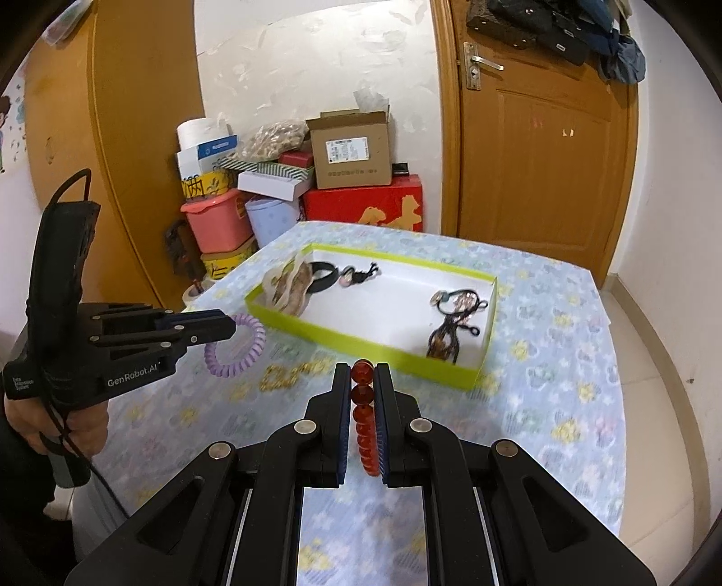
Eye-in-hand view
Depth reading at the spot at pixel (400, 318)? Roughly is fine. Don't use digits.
Thirty-two centimetres
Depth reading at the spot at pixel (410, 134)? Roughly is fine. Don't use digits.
Eighty-five centimetres
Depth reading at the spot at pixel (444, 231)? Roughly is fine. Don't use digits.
One hundred six centimetres
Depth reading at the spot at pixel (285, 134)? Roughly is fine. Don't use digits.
Seventy-one centimetres
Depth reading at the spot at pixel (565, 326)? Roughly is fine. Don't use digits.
Twenty-eight centimetres
